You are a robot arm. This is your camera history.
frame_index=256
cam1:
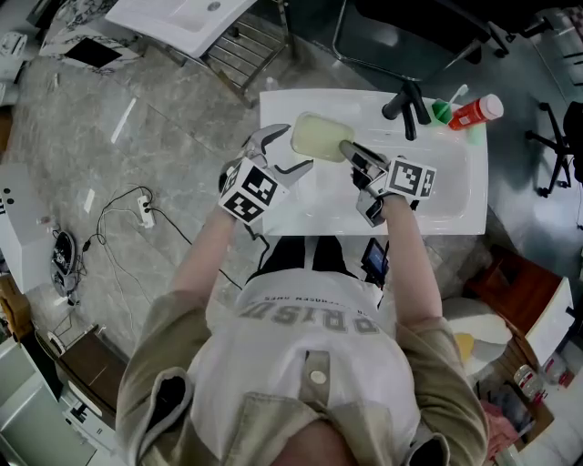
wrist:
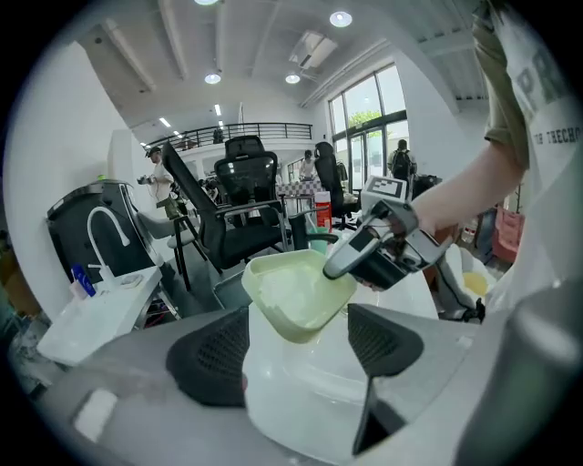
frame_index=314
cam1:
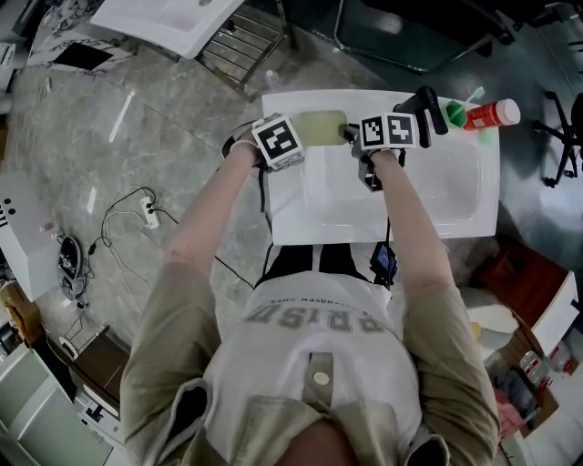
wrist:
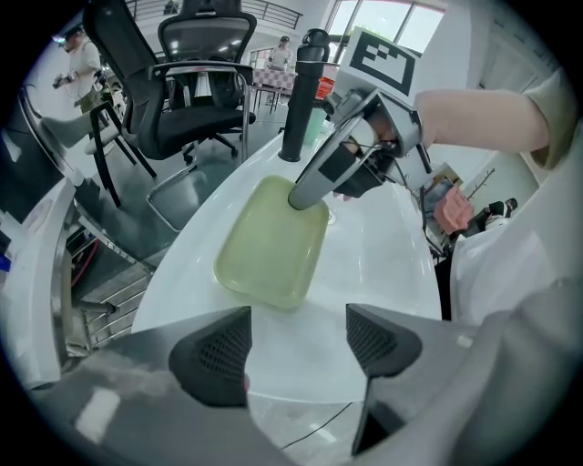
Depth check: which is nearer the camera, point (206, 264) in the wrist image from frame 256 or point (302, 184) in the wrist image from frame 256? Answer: Point (206, 264) in the wrist image from frame 256
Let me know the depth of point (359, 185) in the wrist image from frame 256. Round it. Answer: 4.4 m
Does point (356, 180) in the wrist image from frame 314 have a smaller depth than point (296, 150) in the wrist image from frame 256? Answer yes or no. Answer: Yes
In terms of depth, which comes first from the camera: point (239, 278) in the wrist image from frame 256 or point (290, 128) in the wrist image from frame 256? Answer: Point (239, 278) in the wrist image from frame 256
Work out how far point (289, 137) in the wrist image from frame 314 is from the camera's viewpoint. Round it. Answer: 0.2 m
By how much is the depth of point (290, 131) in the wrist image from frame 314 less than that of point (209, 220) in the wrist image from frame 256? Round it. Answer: 0.4 m
